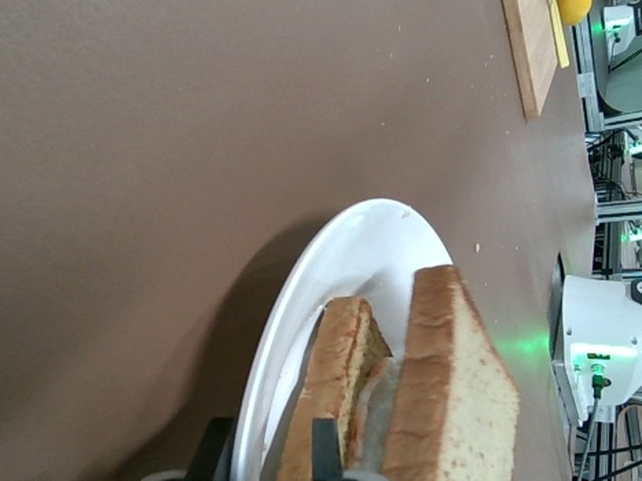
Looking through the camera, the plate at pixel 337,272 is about 216 mm away.
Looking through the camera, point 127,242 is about 153 mm away.
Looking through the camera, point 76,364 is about 135 mm away.
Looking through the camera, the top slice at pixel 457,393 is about 189 mm away.
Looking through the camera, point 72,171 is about 140 mm away.
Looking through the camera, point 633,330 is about 693 mm away.
